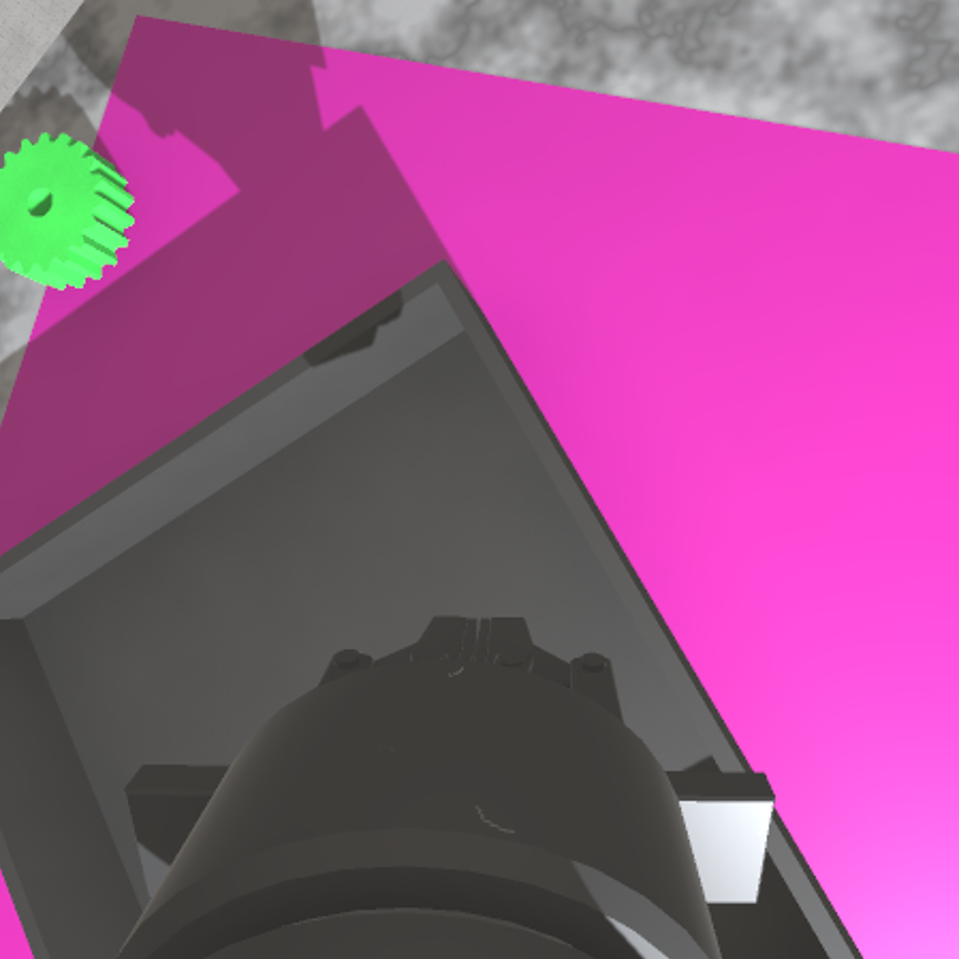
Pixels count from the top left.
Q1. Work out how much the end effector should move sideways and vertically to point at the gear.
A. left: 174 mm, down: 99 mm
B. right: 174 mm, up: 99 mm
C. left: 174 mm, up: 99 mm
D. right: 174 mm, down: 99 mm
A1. C

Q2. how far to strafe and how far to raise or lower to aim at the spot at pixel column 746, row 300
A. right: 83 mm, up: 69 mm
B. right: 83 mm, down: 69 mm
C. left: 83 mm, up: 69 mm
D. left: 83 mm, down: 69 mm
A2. A

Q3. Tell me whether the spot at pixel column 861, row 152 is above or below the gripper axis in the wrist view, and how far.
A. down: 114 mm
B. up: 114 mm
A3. B

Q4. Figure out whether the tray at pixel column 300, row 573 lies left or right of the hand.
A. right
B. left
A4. B

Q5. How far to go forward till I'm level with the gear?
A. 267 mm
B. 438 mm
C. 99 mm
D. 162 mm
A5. D

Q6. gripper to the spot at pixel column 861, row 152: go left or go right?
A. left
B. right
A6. B

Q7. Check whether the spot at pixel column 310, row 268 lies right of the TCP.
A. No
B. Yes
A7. A

